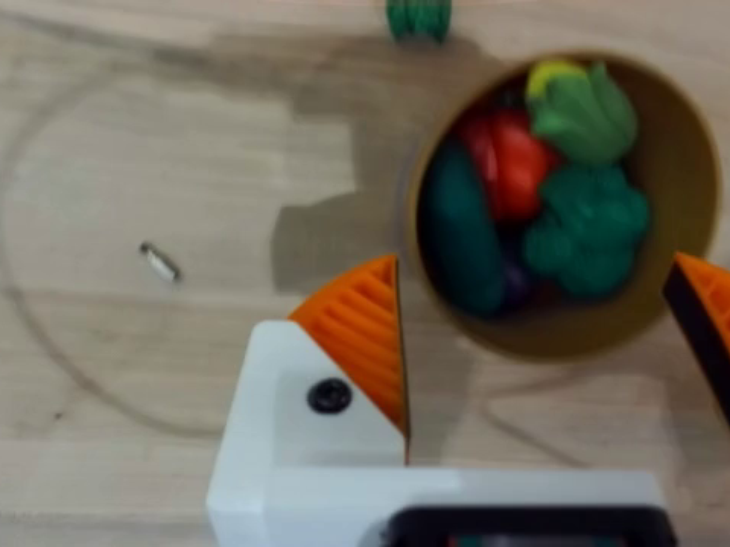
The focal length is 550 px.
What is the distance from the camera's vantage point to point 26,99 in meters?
0.286

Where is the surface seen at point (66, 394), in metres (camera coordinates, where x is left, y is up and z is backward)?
(0.163, -0.066, -0.313)

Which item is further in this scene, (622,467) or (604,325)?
(622,467)

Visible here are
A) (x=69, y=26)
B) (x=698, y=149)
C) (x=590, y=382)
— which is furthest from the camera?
(x=590, y=382)

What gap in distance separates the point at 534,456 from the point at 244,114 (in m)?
0.272

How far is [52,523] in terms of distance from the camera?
0.325m

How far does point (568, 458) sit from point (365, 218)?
0.678 ft

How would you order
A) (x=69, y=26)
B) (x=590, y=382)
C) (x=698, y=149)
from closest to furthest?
(x=698, y=149) → (x=69, y=26) → (x=590, y=382)

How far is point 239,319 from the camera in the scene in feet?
1.038

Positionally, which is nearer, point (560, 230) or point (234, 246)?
point (560, 230)

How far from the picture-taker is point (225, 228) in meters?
0.307

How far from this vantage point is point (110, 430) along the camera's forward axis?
319mm

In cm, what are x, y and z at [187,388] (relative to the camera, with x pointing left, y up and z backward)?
(10.0, -6.5, -32.0)

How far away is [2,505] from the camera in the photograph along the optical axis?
12.59 inches

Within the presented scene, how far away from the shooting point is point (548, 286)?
29.4 cm

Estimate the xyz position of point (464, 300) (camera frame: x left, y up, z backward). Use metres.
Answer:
(-0.048, -0.013, -0.265)

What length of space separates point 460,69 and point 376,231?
102mm

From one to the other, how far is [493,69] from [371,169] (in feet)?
0.292

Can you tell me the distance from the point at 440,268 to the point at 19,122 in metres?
0.222

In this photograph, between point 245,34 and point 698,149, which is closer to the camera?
point 698,149

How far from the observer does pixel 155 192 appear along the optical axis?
0.983 feet

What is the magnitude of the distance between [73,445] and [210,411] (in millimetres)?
76

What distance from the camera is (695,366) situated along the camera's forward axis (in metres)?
0.353
